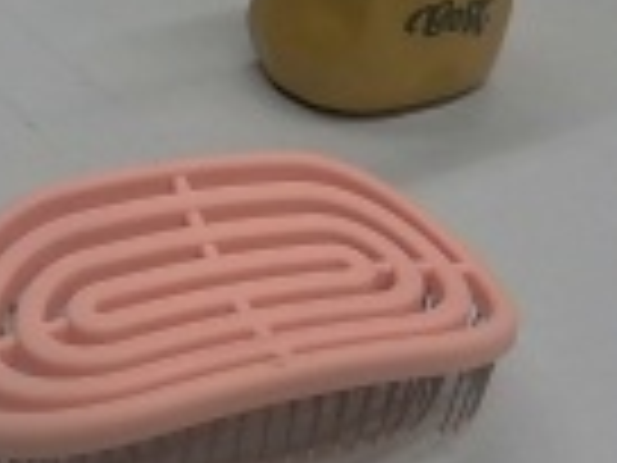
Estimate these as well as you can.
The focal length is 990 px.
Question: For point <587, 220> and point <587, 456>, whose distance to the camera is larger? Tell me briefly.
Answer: I'd go with point <587, 220>.

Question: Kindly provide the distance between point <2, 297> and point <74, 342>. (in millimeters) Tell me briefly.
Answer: Roughly 18 millimetres.

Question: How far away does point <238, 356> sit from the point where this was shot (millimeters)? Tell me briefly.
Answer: Depth: 172 millimetres.

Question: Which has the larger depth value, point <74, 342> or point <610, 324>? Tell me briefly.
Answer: I think point <610, 324>.

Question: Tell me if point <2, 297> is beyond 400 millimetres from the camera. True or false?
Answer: false

